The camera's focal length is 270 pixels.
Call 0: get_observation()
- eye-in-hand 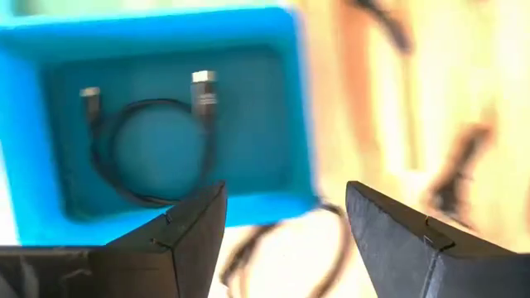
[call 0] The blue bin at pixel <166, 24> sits 20.2 centimeters from the gripper's fingertips.
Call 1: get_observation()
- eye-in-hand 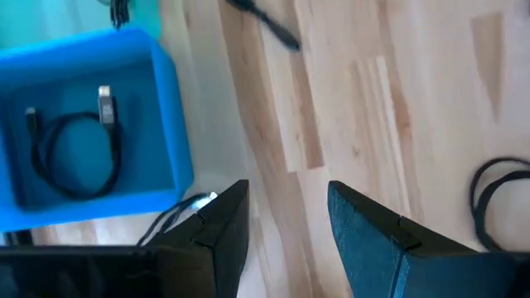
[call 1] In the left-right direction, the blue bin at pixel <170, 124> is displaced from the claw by 11.1 centimeters left.
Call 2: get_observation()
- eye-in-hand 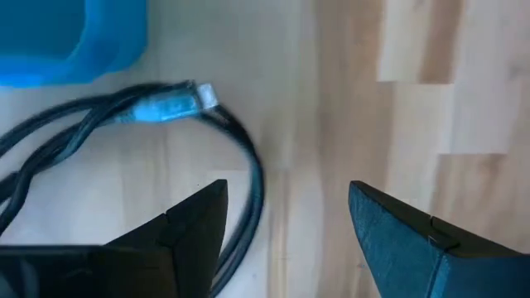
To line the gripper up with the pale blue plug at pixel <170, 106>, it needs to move 5.1 centimeters left.
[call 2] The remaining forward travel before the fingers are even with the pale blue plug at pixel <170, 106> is 1.7 centimeters.
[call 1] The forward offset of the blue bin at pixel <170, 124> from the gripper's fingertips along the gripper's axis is 17.3 centimeters.
